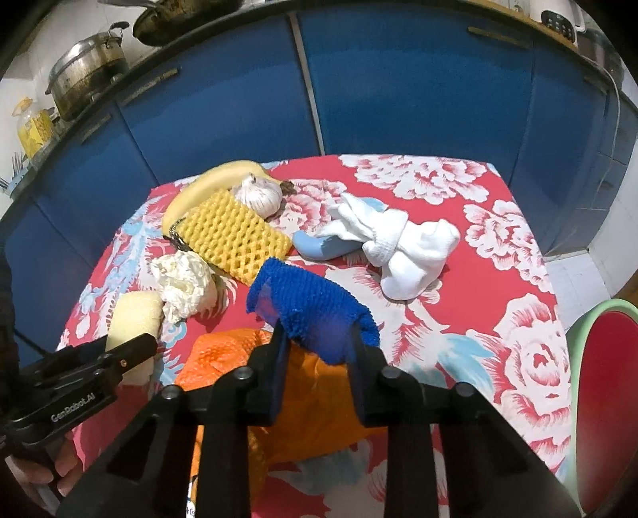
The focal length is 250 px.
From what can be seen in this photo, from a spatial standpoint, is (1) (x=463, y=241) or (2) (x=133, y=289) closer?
(1) (x=463, y=241)

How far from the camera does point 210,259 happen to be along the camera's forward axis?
0.585 feet

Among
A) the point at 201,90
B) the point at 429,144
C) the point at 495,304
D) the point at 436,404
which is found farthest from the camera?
the point at 429,144

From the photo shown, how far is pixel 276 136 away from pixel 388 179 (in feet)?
0.86

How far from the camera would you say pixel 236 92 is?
0.33m

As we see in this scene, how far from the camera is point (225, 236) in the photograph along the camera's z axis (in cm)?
18.5

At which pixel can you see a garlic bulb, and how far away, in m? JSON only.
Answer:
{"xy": [259, 193], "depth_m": 0.216}

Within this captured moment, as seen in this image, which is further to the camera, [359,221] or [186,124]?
[186,124]

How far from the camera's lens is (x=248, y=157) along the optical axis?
439 millimetres

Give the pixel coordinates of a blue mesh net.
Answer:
(307, 303)

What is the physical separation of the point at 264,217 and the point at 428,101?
0.37 metres

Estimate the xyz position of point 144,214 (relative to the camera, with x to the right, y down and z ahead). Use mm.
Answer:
(-284, -82, 326)

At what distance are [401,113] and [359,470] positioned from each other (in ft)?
1.59

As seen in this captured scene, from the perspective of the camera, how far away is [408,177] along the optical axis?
24.4 cm

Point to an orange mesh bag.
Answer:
(239,359)

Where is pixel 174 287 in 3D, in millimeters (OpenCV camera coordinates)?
(-104, 17, 157)

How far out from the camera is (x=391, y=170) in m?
0.26

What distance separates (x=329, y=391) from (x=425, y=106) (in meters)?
0.46

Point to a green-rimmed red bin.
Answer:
(606, 399)

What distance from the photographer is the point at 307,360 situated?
11.8cm

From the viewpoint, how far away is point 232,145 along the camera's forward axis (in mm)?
415
